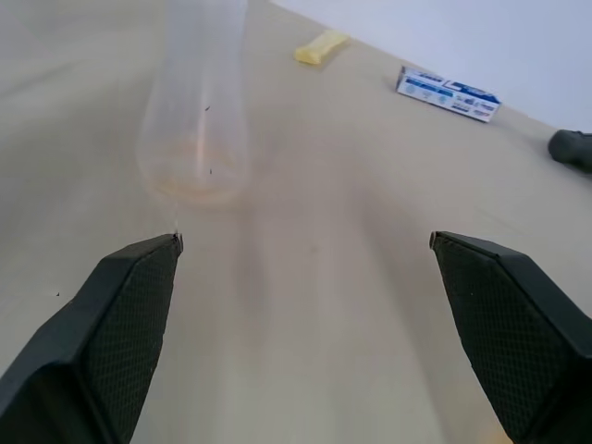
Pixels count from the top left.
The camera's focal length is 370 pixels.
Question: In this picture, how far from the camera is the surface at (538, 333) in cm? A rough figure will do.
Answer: Around 6cm.

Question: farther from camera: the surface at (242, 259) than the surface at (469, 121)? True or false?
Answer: False.

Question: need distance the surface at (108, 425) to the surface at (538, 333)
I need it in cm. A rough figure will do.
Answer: Around 7cm.

